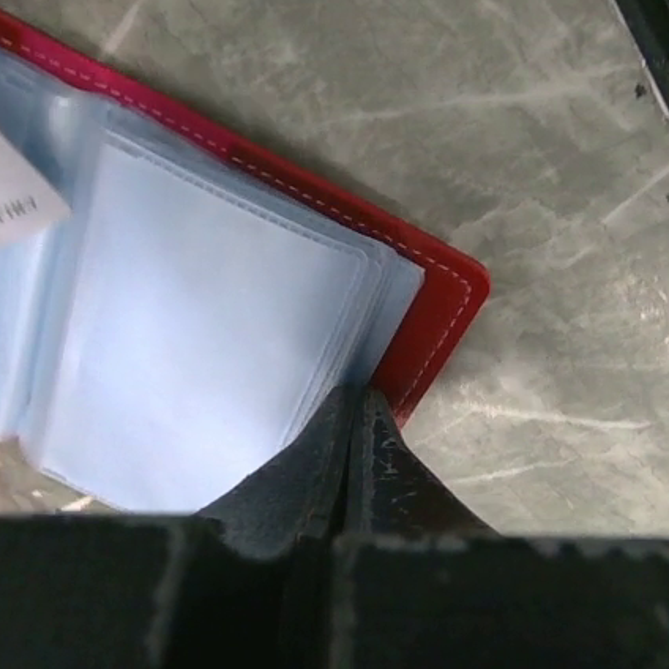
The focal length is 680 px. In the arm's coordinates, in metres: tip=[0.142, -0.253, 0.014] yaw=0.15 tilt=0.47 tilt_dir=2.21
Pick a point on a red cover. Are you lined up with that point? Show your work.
Red cover: pixel (456, 286)
Spot straight below the gripper: (368, 385)
Offset right in the image ≈ 0.019 m
Offset up in the image ≈ 0.028 m
Image right, in the arm's axes = (cos(yaw), sin(yaw)) = (cos(0.15), sin(0.15)) = (0.989, 0.149)
Image up, in the arm's axes = (-sin(yaw), cos(yaw)) = (-0.149, 0.989)
Move = offset right × image right + offset up × image up = 0.019 × (0.989, 0.149) + 0.028 × (-0.149, 0.989) = (0.015, 0.031) m
New position = tip + move = (0.142, -0.253) + (0.015, 0.031) = (0.157, -0.222) m
Length of the move = √(0.015² + 0.031²) = 0.034 m
Lined up (within 0.02 m)? 0.034 ≥ 0.02, so no
